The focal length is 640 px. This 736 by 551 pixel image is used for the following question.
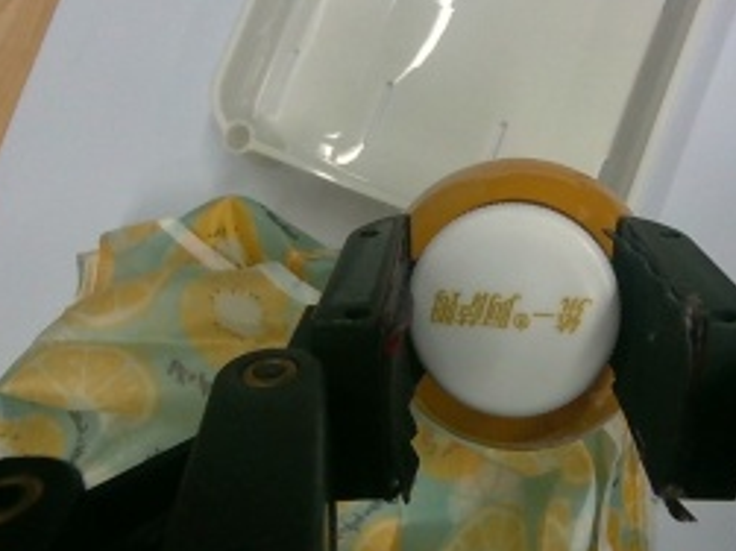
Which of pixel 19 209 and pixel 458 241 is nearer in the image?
pixel 458 241

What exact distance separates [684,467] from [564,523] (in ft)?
0.70

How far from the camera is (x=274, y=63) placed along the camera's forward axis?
0.34 meters

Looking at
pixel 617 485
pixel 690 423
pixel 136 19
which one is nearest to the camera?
pixel 690 423

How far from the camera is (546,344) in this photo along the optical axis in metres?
0.09

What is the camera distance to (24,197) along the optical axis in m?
0.39

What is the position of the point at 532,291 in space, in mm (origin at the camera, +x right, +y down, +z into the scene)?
(25, 2, 93)

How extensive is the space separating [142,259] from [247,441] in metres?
0.24

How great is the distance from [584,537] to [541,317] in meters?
0.21

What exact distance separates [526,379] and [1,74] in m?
0.43

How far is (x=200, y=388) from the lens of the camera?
264mm

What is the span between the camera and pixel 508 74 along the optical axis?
0.32m

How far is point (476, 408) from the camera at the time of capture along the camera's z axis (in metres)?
0.10

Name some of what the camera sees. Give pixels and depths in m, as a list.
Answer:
- small bottle (511, 306): 0.094 m

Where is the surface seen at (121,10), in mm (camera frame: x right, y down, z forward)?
(-138, -151, 375)

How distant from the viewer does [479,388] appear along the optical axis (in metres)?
0.10

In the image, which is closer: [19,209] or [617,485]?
[617,485]

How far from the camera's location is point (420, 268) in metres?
0.10
